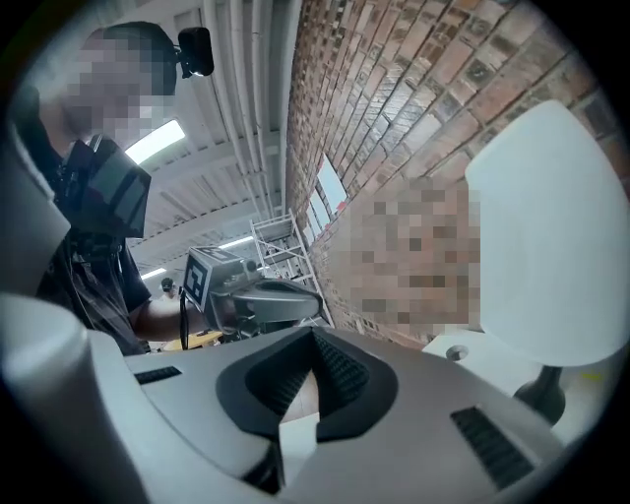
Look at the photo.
The spot at pixel [288, 216] lies at roughly 6.7 feet from the camera.
In this image, the depth of the spot at pixel [405, 149] is roughly 1.1 feet.
Seen from the camera, the spot at pixel [207, 222] lies at a depth of 9.0 feet.
Of the spot at pixel [278, 145] and the spot at pixel [402, 176], the more remote from the camera is the spot at pixel [278, 145].
The estimated depth of the spot at pixel [320, 244] from the camera is 4.4 feet.
In camera coordinates, the spot at pixel [246, 295] has a depth of 0.5 feet.
Taking depth into account, the spot at pixel [405, 149] and the spot at pixel [246, 295] are 1.6 feet apart.
The vector from the spot at pixel [320, 244] to the spot at pixel [402, 176] has a length of 3.3 feet.
